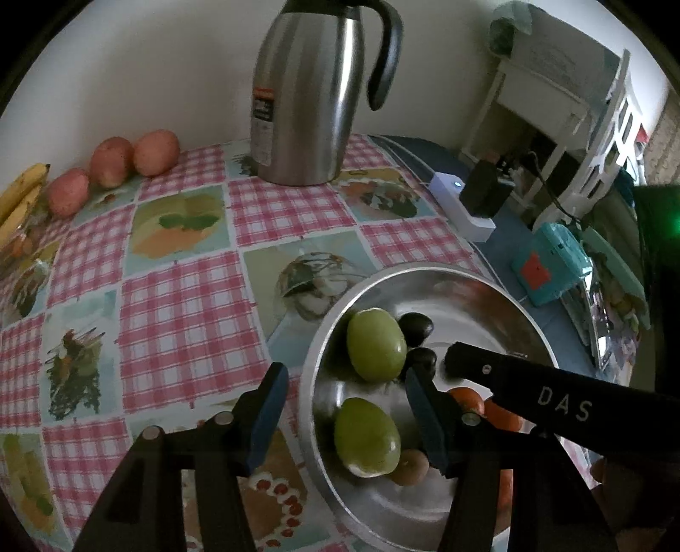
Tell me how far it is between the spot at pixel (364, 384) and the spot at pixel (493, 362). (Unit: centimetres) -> 9.5 cm
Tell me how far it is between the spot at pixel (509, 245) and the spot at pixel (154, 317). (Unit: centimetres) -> 43.6 cm
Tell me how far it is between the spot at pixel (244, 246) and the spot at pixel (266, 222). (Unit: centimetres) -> 3.7 cm
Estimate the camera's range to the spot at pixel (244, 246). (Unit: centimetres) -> 22.4 cm
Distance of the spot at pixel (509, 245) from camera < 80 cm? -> Yep
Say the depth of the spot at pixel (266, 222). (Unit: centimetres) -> 24.4 cm
